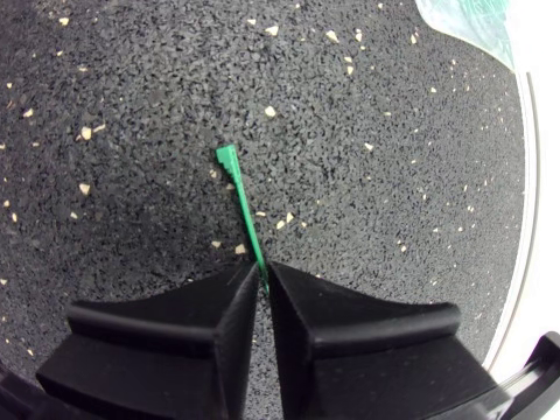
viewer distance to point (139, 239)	3.7 in
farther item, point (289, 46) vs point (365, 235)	point (365, 235)
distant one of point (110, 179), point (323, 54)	point (323, 54)
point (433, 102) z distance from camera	5.6 in
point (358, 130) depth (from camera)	4.9 in
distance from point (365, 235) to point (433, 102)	3.9 in
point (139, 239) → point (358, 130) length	4.4 in
